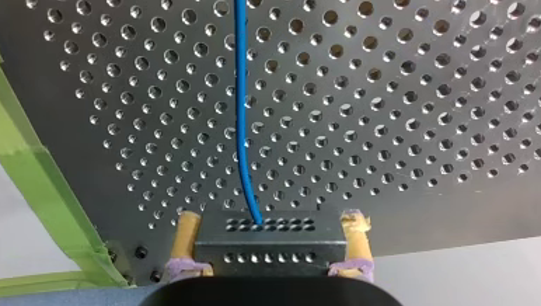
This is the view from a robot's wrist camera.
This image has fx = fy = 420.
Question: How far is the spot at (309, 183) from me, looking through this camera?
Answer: The depth is 312 mm.

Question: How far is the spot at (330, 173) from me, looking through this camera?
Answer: The depth is 306 mm.

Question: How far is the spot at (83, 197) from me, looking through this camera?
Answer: The depth is 333 mm.

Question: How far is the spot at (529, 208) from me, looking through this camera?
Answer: The depth is 312 mm.

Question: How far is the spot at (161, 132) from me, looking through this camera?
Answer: The depth is 300 mm.

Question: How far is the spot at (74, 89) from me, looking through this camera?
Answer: The depth is 283 mm.

